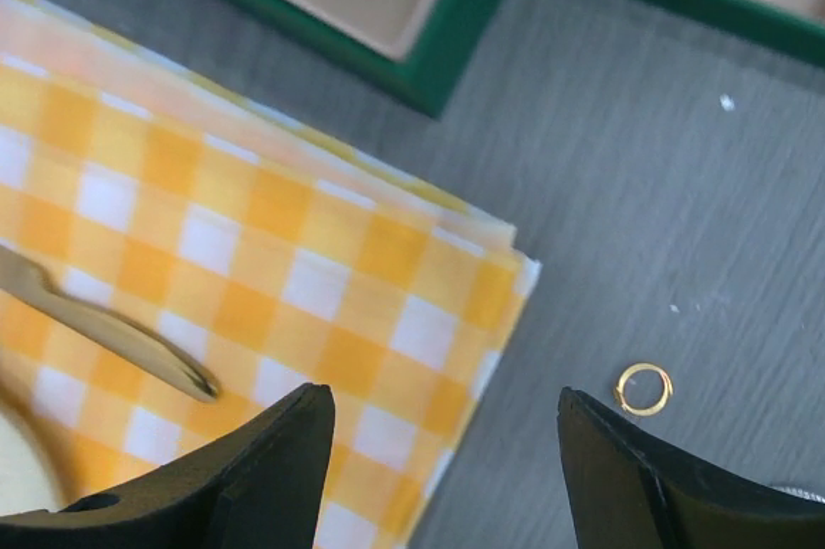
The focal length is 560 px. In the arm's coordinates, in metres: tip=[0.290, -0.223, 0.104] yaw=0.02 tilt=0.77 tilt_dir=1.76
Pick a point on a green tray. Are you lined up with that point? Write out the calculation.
Green tray: pixel (421, 80)
Where the gripper would land if it went straight down: (477, 351)
Error right in the picture ≈ -0.014 m
Error up in the picture ≈ 0.096 m
Picture right, in the arm's axes = (cos(yaw), sin(yaw)) = (cos(0.02), sin(0.02)) = (1.000, 0.020)
Picture up, in the arm's axes = (-sin(yaw), cos(yaw)) = (-0.020, 1.000)
Move = error right × picture right + error up × picture up = -0.014 × (1.000, 0.020) + 0.096 × (-0.020, 1.000) = (-0.016, 0.096) m
New position = tip + move = (0.290, -0.223) + (-0.016, 0.096) = (0.274, -0.127) m
Distance to move = √((-0.016)² + 0.096²) = 0.097 m
Lined up (within 0.02 m)? 0.097 ≥ 0.02, so no
